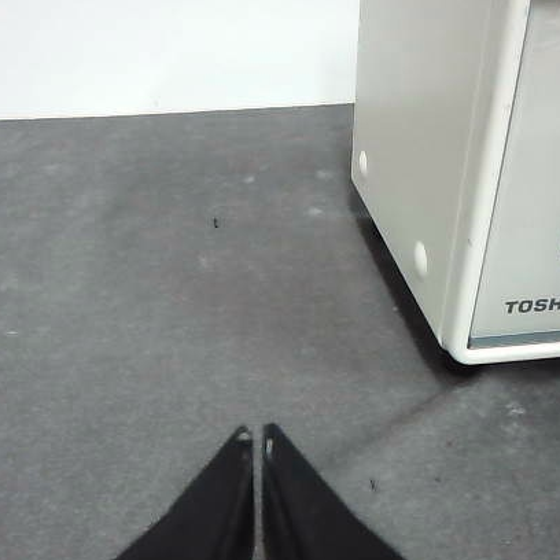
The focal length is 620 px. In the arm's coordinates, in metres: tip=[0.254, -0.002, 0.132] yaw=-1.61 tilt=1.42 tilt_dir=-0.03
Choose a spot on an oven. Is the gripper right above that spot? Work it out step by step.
Oven: at (427, 144)
Going straight down, the gripper lands: below the image
Gap right in the image ~ 0.075 m
Gap up in the image ~ 0.173 m
Image right, in the arm's axes = (cos(yaw), sin(yaw)) = (cos(-1.61), sin(-1.61)) = (-0.039, -0.999)
Image up, in the arm's axes = (-sin(yaw), cos(yaw)) = (0.999, -0.039)
Move = gap right * image right + gap up * image up = 0.075 * (-0.039, -0.999) + 0.173 * (0.999, -0.039) = (0.170, -0.082) m
New position = tip + move = (0.254, -0.002) + (0.170, -0.082) = (0.424, -0.084) m
Distance to move = sqrt(0.170**2 + (-0.082)**2) = 0.189 m
Lined up (within 0.02 m)? 0.189 >= 0.02, so no
